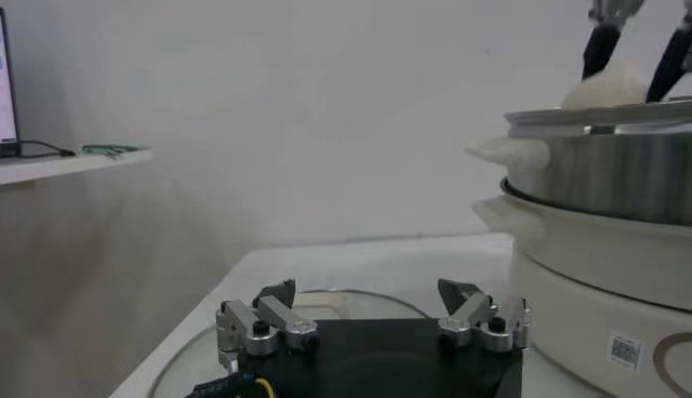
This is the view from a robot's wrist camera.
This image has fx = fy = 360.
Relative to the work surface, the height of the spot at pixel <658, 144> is 199 millimetres.
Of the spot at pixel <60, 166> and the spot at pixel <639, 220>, the spot at pixel <60, 166> is higher.
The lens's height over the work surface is 228 millimetres.
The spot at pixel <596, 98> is 228 millimetres above the work surface.
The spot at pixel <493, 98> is 242 millimetres above the work surface.
